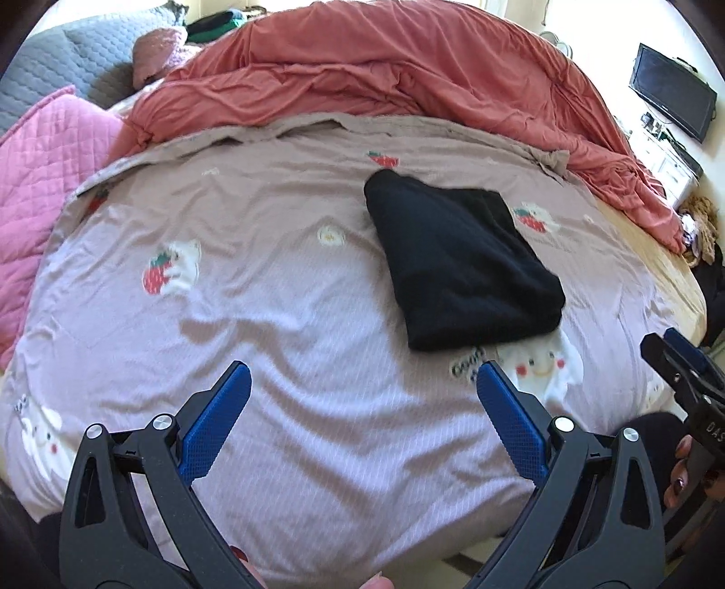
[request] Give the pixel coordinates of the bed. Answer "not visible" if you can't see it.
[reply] column 317, row 453
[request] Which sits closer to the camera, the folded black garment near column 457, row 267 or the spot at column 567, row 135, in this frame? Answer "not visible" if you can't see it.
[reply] The folded black garment near column 457, row 267.
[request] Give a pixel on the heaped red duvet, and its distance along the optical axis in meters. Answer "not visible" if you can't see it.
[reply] column 385, row 77, 0.521 metres
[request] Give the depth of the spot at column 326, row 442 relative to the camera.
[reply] 0.195 metres.
